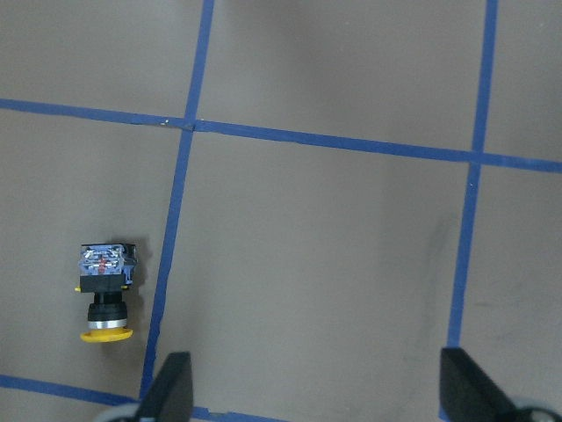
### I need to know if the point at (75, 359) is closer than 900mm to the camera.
yes

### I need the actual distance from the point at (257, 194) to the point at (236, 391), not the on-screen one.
approximately 177mm

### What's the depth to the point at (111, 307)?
approximately 350mm

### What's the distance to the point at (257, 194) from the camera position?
approximately 372mm

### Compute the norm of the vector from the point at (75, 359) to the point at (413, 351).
approximately 306mm

